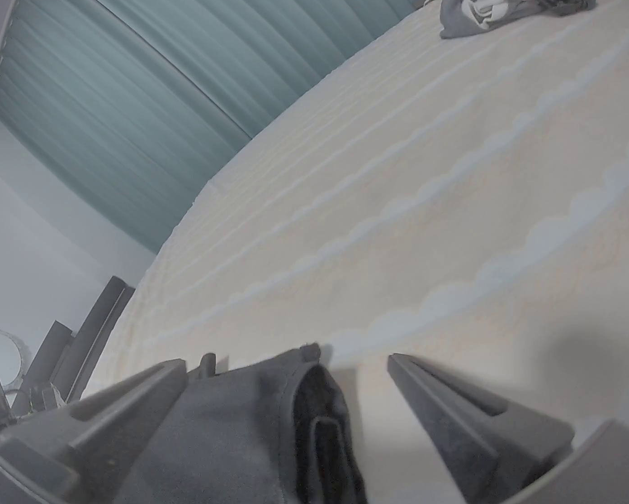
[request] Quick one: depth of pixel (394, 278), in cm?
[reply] 12.9cm
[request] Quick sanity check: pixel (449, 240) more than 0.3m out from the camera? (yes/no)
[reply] no
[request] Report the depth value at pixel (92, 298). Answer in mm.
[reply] 1534mm
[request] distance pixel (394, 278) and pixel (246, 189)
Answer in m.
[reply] 0.425m
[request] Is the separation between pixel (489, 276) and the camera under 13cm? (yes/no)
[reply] yes
